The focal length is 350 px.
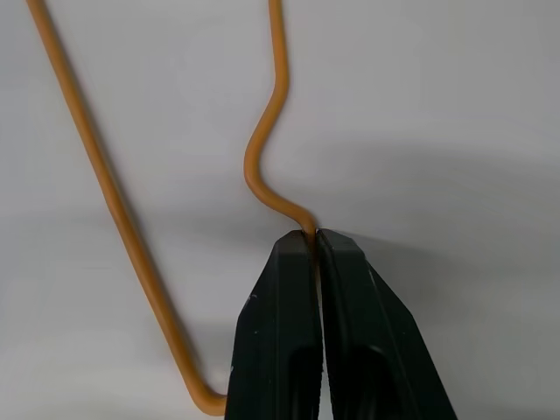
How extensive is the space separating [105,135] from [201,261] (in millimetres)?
51

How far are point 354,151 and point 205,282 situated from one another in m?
0.059

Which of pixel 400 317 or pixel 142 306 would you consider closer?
pixel 400 317

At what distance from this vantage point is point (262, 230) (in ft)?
0.334

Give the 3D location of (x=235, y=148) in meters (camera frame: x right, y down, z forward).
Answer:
(-0.012, -0.019, 0.105)

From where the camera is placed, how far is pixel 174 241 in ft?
0.338

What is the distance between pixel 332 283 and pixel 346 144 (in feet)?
0.157

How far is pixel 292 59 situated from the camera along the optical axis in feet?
0.349

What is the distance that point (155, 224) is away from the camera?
0.341 feet

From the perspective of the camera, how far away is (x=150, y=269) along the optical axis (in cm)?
10.2

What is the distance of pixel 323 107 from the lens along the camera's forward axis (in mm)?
104

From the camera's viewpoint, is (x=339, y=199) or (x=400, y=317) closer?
(x=400, y=317)

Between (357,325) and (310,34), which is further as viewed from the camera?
(310,34)

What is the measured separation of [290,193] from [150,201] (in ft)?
0.141

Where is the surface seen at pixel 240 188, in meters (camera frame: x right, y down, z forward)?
(-0.011, -0.006, 0.103)

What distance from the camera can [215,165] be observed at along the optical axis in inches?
4.11

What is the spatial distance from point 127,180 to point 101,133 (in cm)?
1.8

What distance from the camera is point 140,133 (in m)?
0.108

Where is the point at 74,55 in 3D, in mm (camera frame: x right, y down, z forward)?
(-67, -51, 112)

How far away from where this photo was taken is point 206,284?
0.101 meters

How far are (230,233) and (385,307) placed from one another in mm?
51
